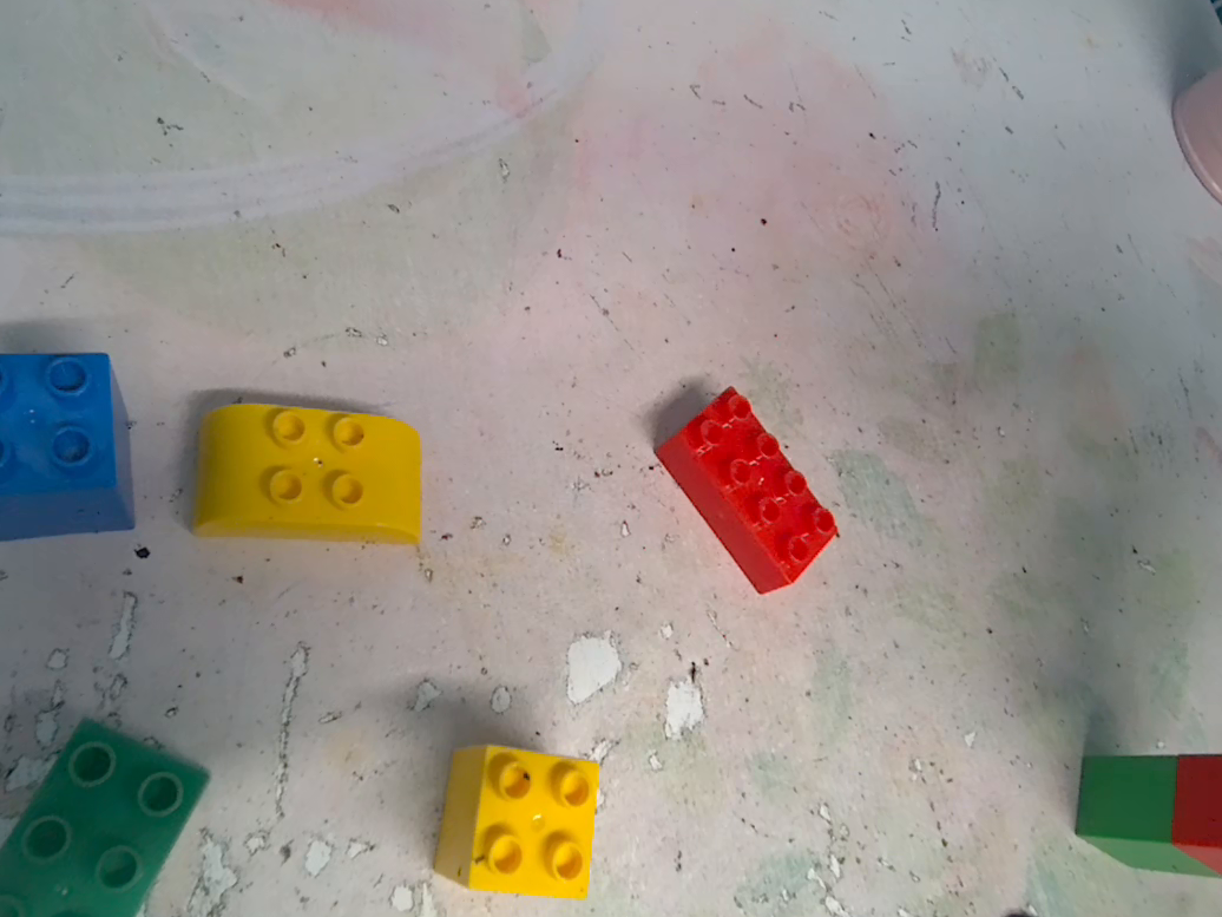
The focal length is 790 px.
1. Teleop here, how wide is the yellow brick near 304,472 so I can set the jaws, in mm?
My estimate is 34 mm.
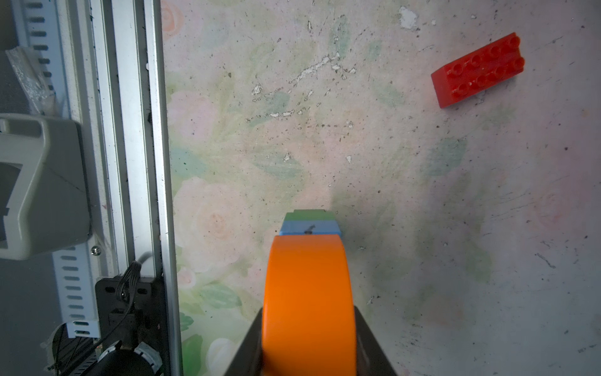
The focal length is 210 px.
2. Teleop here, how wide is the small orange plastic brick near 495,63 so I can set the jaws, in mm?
My estimate is 32 mm.
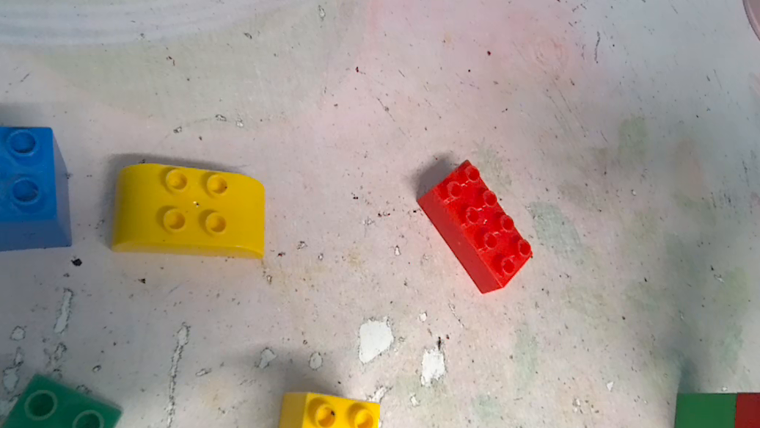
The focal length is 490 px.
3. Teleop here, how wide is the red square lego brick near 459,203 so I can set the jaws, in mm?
My estimate is 35 mm.
